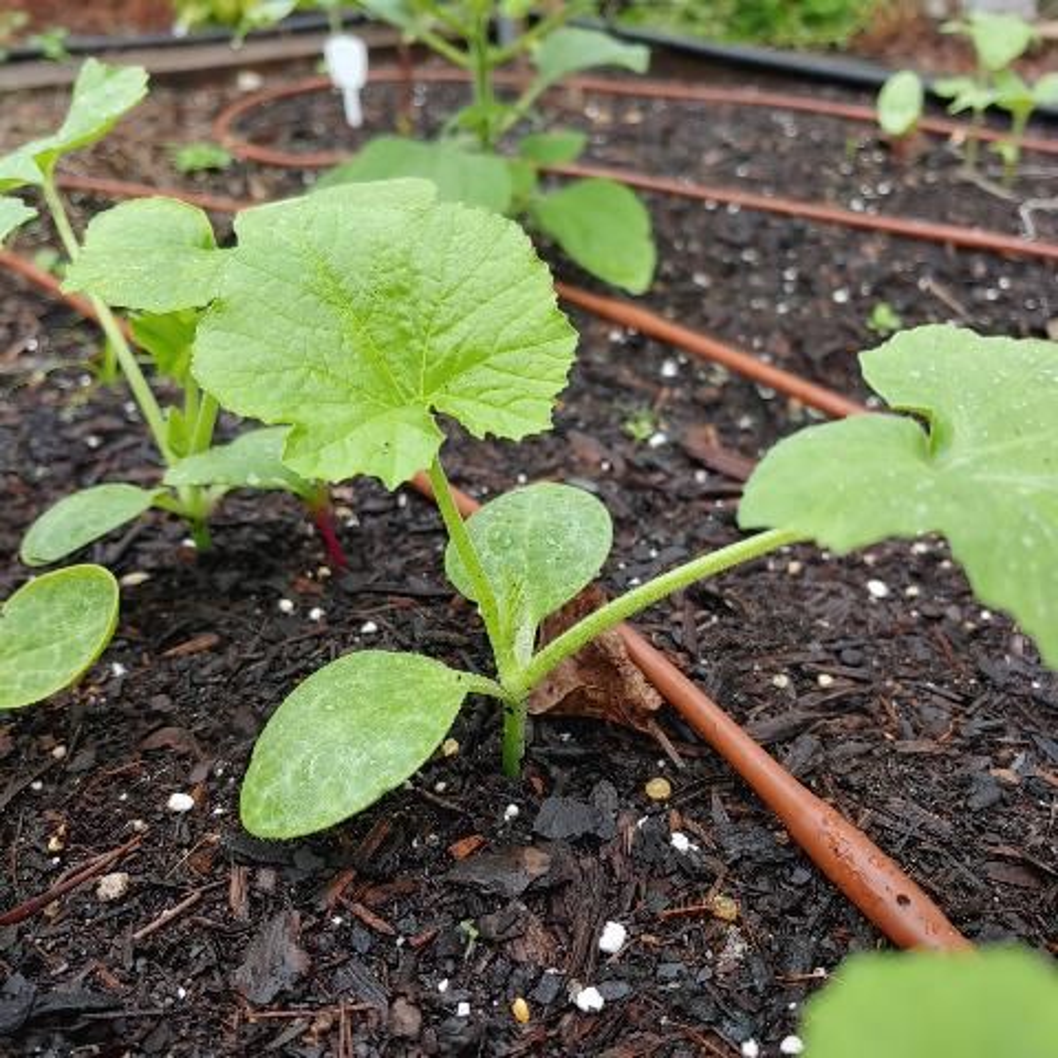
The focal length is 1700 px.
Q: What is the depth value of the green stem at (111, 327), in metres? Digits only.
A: 0.509
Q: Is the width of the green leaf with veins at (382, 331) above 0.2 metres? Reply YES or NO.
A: NO.
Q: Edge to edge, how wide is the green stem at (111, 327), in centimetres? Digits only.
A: 0.4
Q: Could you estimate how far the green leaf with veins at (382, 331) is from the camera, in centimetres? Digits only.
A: 39.2
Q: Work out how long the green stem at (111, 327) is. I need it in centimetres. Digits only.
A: 9.3
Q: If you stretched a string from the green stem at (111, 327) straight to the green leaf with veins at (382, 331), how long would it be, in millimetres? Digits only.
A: 148
